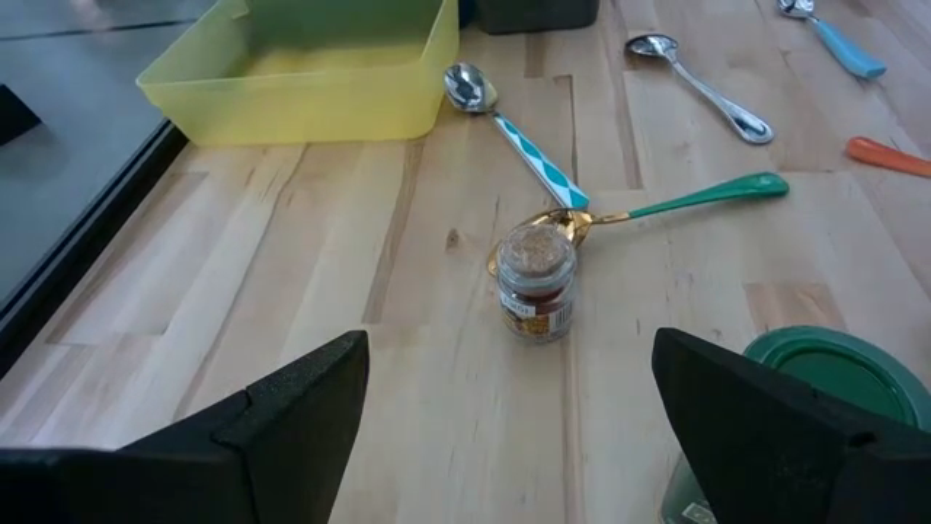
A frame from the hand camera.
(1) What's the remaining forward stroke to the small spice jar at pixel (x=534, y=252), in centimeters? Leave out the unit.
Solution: 11.5
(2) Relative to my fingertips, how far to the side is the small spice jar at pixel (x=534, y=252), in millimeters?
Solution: right: 20
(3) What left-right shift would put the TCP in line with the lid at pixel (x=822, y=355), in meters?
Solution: right: 0.083
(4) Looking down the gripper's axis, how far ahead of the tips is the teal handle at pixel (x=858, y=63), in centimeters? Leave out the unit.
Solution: 29.6
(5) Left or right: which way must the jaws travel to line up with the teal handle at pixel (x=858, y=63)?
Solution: right
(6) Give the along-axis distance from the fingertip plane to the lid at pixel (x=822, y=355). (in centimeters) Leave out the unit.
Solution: 1.1
